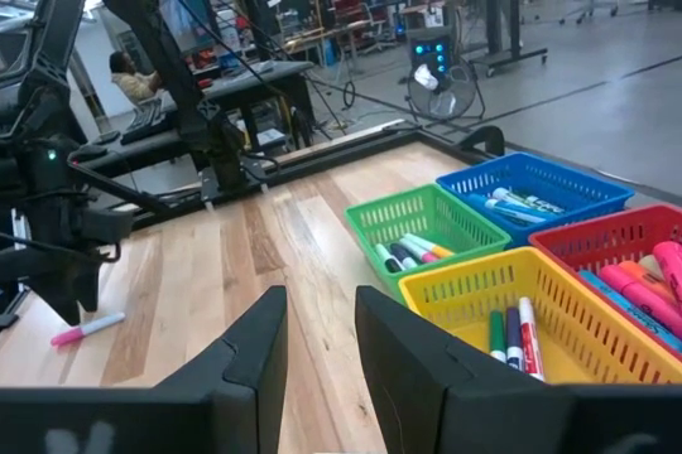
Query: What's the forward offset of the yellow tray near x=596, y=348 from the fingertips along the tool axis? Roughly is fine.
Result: 0.13 m
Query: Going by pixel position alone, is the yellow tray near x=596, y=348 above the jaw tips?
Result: No
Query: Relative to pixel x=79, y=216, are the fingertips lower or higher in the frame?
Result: Lower
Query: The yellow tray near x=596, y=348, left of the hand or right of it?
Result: Right
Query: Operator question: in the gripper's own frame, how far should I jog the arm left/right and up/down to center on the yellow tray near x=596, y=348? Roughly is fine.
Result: Right: 0.20 m, then down: 0.11 m
